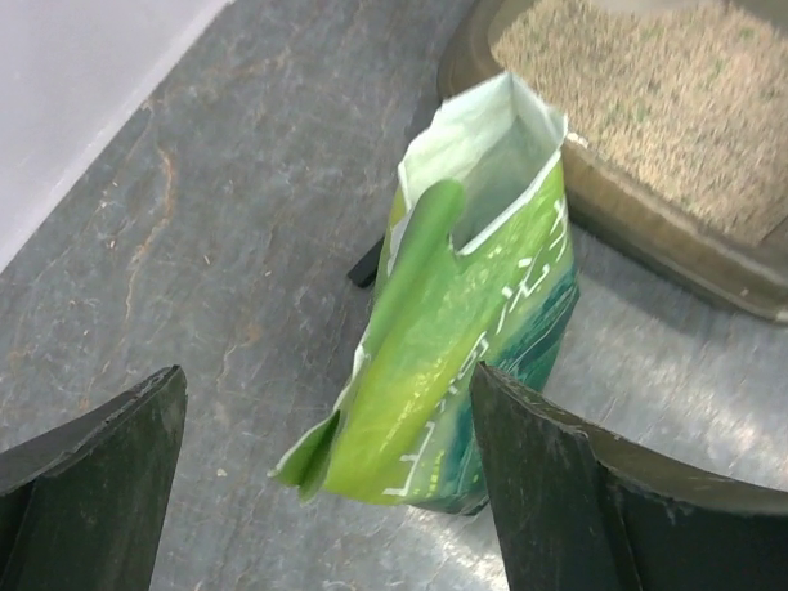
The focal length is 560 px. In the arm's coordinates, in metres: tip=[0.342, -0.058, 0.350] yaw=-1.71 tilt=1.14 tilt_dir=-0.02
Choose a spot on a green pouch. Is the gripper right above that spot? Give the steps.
Green pouch: at (477, 282)
Where the gripper would land: (383, 404)
Offset right in the image ≈ 0.042 m
Offset up in the image ≈ 0.053 m
Image right, in the arm's axes = (cos(yaw), sin(yaw)) = (cos(-1.71), sin(-1.71)) = (-0.139, -0.990)
Image up, in the arm's axes = (-sin(yaw), cos(yaw)) = (0.990, -0.139)
Move = offset right · image right + offset up · image up = 0.042 · (-0.139, -0.990) + 0.053 · (0.990, -0.139) = (0.047, -0.049) m
New position = tip + move = (0.342, -0.058) + (0.047, -0.049) = (0.389, -0.107) m
Distance to move = √(0.047² + (-0.049)²) = 0.068 m
Lined up (within 0.02 m)? 0.068 ≥ 0.02, so no
